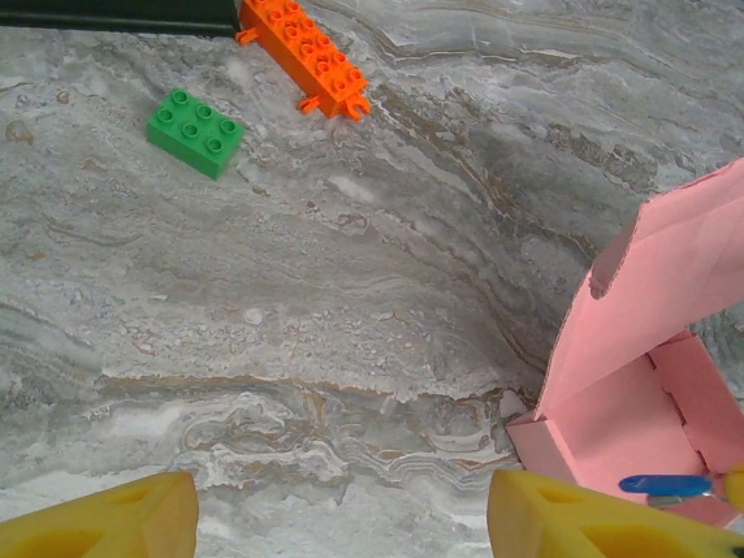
Working up from the photo's lower edge, would the green brick at 187,129 be met later than the studded orange plastic brick at 273,21?
no
Could a small leftward step, from the camera's view, help line the gripper up with the studded orange plastic brick at 273,21?
yes
